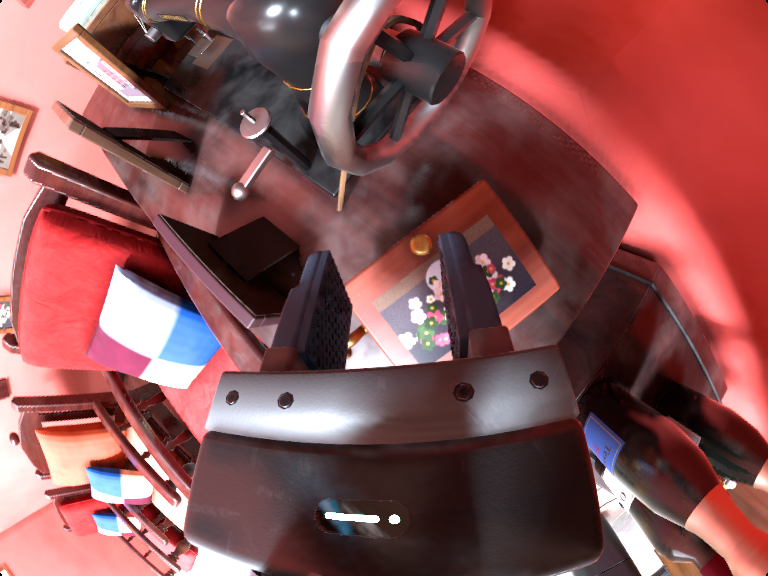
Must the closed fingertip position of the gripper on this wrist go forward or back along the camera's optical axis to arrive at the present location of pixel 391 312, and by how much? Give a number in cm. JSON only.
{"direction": "forward", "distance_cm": 6.5}

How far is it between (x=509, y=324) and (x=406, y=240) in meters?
0.093

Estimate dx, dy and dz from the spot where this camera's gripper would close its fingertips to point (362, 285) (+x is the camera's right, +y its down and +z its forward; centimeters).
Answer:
(-1.8, 0.5, 6.7)

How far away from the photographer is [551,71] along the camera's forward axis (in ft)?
0.615

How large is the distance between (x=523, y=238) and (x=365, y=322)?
125 millimetres

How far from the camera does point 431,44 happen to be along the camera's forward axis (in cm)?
10.4

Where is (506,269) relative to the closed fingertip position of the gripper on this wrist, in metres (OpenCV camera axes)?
(0.081, -0.006, 0.053)

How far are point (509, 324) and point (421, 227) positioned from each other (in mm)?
91

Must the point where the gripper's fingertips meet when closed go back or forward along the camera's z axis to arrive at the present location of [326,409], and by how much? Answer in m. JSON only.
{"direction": "back", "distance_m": 0.069}

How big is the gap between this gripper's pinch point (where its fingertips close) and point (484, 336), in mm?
65

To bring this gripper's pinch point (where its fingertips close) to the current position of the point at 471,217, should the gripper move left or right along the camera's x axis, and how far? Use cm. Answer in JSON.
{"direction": "right", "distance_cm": 5.6}

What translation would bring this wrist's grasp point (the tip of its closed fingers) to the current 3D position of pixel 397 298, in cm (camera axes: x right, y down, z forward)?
(0.6, 1.4, 6.4)

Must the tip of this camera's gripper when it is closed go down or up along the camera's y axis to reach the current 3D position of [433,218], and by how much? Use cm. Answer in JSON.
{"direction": "up", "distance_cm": 4.1}

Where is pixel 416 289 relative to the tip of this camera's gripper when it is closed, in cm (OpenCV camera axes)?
(1.9, 0.8, 6.2)

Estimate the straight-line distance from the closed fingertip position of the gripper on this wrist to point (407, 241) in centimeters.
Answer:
6.8

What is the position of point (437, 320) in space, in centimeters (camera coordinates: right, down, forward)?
(3.6, 2.2, 19.3)

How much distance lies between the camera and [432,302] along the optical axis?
0.193m

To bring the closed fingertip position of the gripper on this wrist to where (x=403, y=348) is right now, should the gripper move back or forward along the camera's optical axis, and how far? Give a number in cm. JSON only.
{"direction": "forward", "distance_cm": 6.6}

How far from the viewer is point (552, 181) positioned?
24.0 centimetres

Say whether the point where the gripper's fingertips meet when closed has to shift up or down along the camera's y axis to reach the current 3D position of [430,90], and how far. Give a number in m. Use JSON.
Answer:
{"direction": "up", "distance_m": 0.090}
